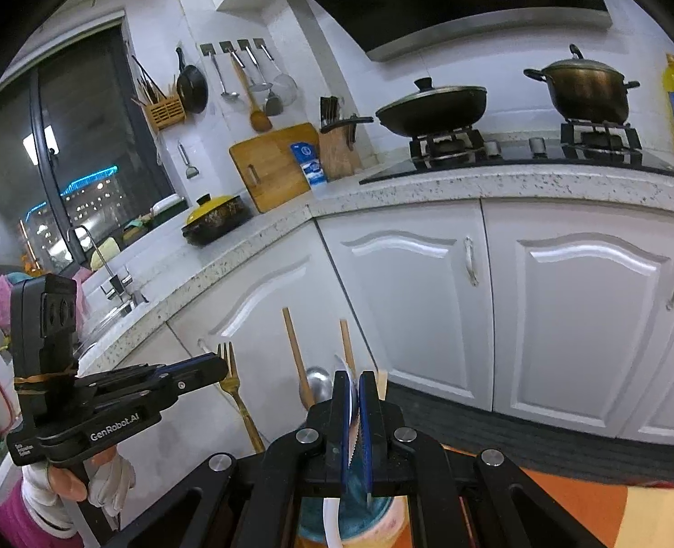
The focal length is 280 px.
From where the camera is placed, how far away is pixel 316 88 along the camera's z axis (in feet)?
3.202

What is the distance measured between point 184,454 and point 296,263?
57.4 cm

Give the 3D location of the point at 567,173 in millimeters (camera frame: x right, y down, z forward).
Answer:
(338, -165, 293)

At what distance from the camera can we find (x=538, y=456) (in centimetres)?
51.8

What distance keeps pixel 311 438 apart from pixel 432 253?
55.7cm

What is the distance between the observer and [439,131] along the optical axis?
0.639 meters

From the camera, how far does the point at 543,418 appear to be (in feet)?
1.817

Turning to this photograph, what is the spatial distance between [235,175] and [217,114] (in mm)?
263

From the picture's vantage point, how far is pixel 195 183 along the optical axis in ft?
3.333

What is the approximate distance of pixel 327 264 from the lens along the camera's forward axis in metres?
0.811

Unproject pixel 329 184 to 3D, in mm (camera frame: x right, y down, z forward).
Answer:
(-30, -326, 979)

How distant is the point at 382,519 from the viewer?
15.6 centimetres

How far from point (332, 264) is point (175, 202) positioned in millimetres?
724

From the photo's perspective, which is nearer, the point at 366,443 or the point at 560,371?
the point at 366,443

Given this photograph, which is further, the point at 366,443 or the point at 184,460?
the point at 184,460

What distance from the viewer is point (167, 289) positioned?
1.753 feet

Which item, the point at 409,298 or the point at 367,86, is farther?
the point at 367,86

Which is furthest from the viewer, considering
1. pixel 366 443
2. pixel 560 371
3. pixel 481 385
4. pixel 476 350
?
pixel 481 385

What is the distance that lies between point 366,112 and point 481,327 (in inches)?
38.27

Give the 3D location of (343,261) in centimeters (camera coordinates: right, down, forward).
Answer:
(1.7, -3.6, 78.8)

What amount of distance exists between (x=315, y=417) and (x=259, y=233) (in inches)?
22.90

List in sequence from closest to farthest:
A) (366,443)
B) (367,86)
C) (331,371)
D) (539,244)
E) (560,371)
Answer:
(366,443), (539,244), (560,371), (331,371), (367,86)

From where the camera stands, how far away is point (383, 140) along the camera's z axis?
1.093 meters
